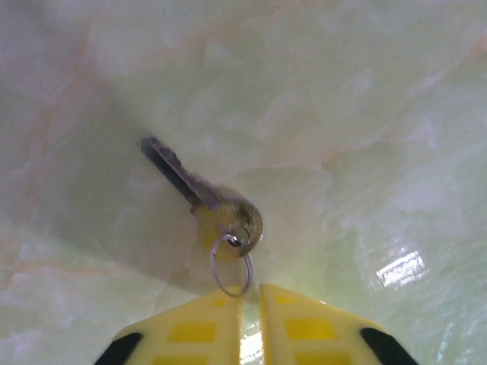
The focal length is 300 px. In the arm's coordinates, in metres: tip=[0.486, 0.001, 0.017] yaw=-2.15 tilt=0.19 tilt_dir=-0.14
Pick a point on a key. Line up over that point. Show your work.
Key: at (221, 214)
Where the gripper would land: (251, 294)
Error right in the picture ≈ -0.009 m
Error up in the picture ≈ 0.028 m
Picture right, in the arm's axes = (cos(yaw), sin(yaw)) = (cos(-2.15), sin(-2.15)) = (-0.547, -0.837)
Picture up, in the arm's axes = (-sin(yaw), cos(yaw)) = (0.837, -0.547)
Move = error right × picture right + error up × picture up = -0.009 × (-0.547, -0.837) + 0.028 × (0.837, -0.547) = (0.028, -0.008) m
Goal = tip + move = (0.486, 0.001) + (0.028, -0.008) = (0.514, -0.007) m
Length of the move = √(0.028² + (-0.008)²) = 0.029 m
Lined up to begin with (within 0.02 m)? 0.029 ≥ 0.02, so no
